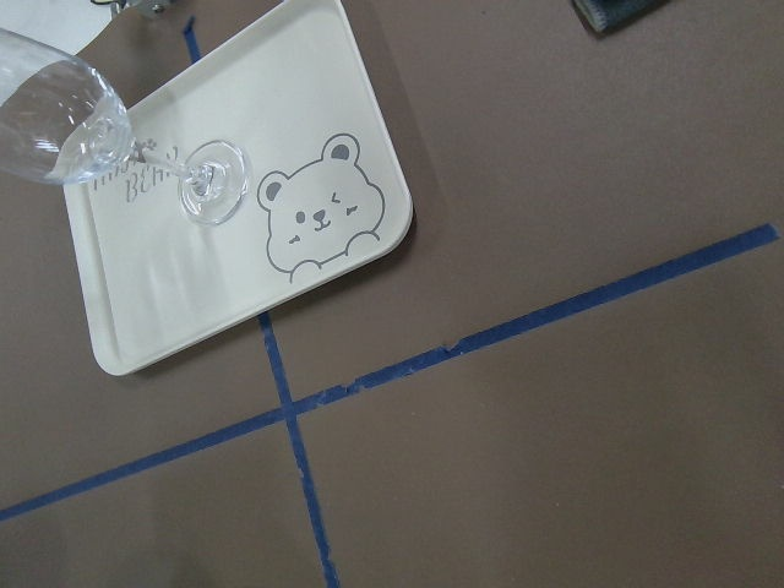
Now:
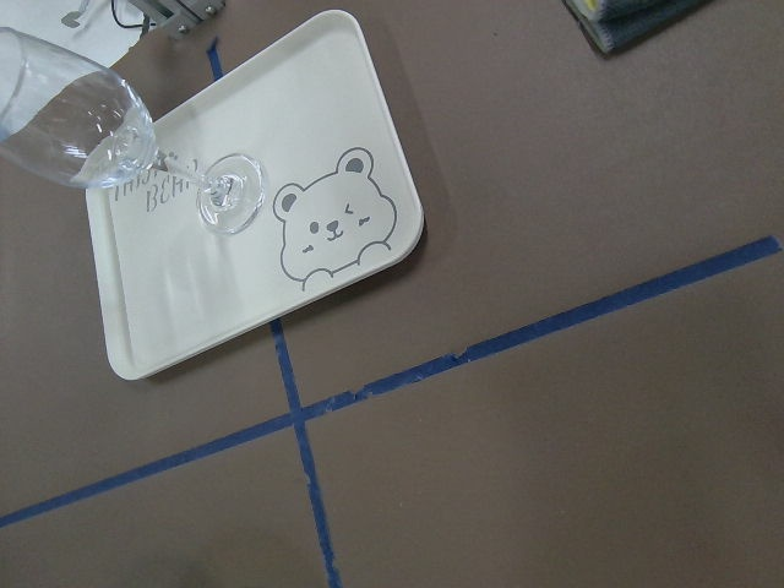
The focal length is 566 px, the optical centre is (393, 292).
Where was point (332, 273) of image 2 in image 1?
[320, 265]
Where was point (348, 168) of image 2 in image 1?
[333, 155]
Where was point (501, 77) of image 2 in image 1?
[491, 58]
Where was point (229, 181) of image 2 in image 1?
[211, 170]
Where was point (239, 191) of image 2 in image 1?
[222, 180]
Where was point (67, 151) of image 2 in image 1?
[39, 145]
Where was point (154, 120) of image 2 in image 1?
[130, 107]
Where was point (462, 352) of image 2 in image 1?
[454, 344]
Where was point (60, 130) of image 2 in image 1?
[29, 124]
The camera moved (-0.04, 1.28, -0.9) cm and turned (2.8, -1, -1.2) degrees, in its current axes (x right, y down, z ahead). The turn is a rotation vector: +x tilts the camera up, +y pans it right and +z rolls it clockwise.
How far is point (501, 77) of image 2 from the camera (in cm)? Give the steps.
Same point in image 1: (491, 58)
Lens distortion: small
Corrected for the turn = (491, 58) rotated by (-2.8, 1, 1.2) degrees = (504, 91)
Shift in y = 91 - 77 = 14 px
Pixels from centre = 91 - 292 = -201 px
Depth = (focal length · move down - pixels from centre · move ahead) / shift = (566 · 1.28 - (-201) · (-0.9)) / 14 = (724.48 - 180.9) / 14 = 543.58 / 14 = 38.8 cm
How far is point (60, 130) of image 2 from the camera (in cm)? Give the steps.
Same point in image 1: (29, 124)
Lens distortion: small
Corrected for the turn = (29, 124) rotated by (-2.8, 1, 1.2) degrees = (51, 148)
Shift in y = 148 - 130 = 18 px
Pixels from centre = 148 - 292 = -144 px
Depth = (focal length · move down - pixels from centre · move ahead) / shift = (566 · 1.28 - (-144) · (-0.9)) / 18 = (724.48 - 129.6) / 18 = 594.88 / 18 = 33.0 cm
